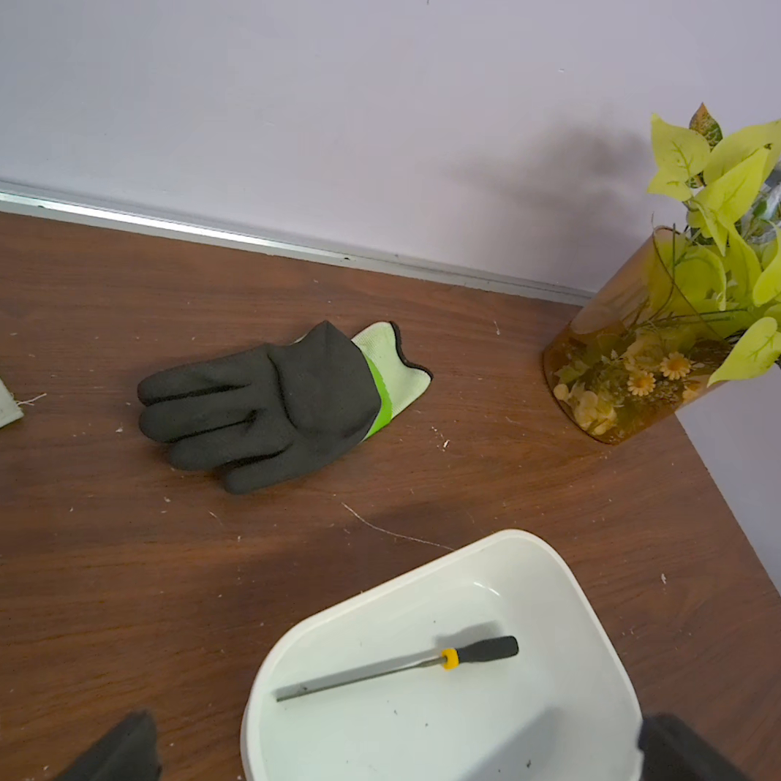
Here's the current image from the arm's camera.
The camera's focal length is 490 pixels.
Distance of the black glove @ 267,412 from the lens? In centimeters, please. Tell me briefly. The black glove @ 267,412 lies at roughly 34.8 centimeters from the camera.
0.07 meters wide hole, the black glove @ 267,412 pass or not no
